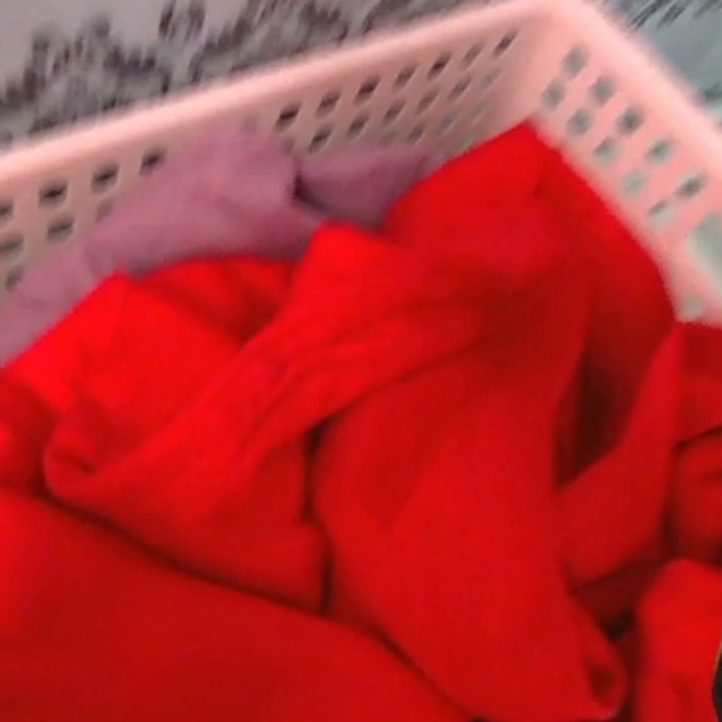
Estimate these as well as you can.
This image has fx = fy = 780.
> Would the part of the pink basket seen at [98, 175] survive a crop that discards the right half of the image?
yes
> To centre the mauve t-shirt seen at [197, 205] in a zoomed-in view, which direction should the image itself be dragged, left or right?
right
